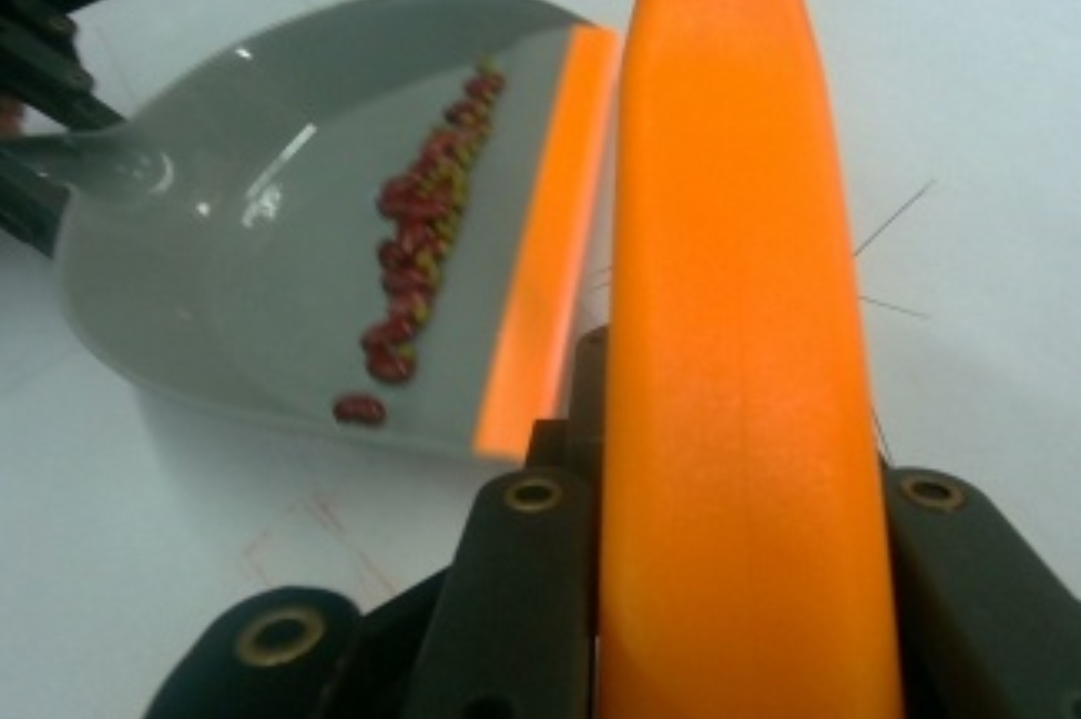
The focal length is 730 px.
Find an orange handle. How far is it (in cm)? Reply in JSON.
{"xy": [746, 560], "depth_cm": 6.5}
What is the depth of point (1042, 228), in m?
0.207
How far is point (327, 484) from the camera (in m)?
0.204
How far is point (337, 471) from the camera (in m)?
0.205
